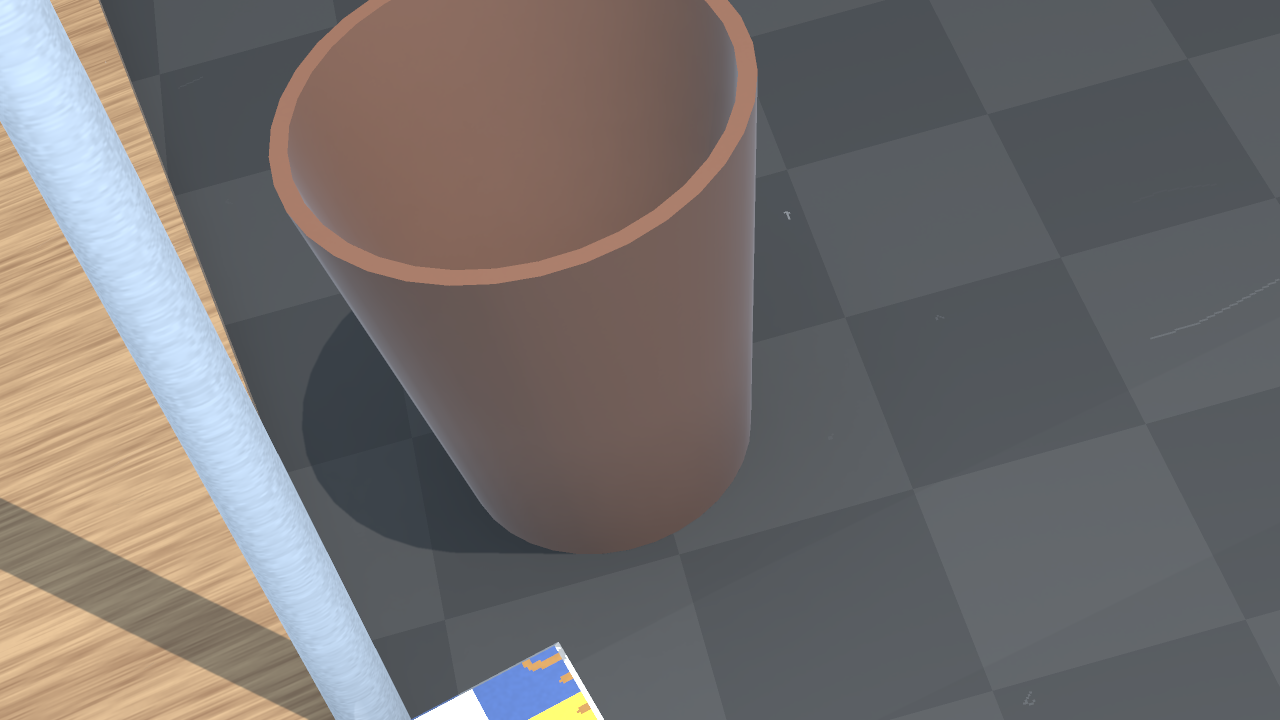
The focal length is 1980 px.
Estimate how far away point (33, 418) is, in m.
0.39
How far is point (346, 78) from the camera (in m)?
0.33
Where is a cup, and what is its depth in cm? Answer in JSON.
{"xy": [530, 168], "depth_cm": 35.7}
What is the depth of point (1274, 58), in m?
0.40
